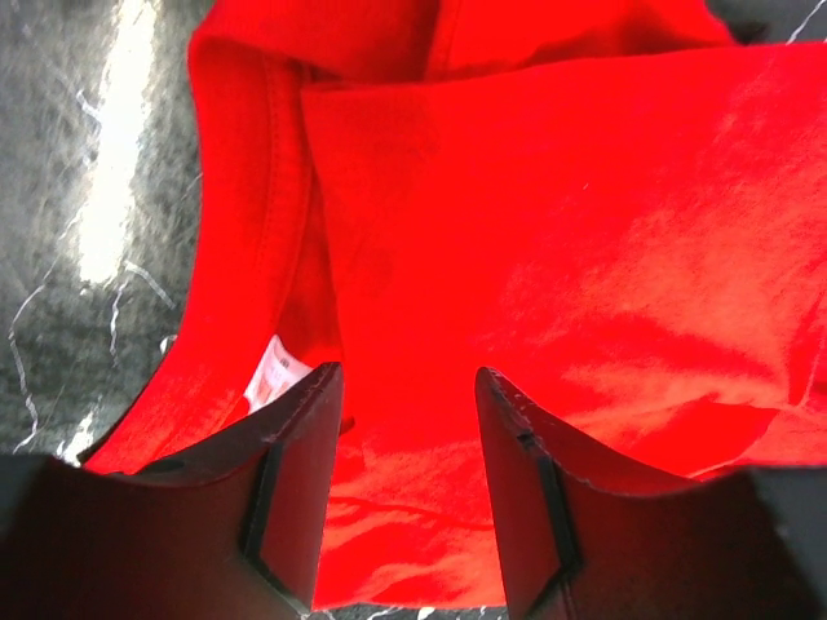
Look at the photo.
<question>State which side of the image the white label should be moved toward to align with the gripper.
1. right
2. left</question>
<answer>1. right</answer>
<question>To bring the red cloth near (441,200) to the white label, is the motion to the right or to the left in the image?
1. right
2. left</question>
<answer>2. left</answer>
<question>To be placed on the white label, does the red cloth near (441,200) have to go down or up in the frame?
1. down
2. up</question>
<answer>1. down</answer>
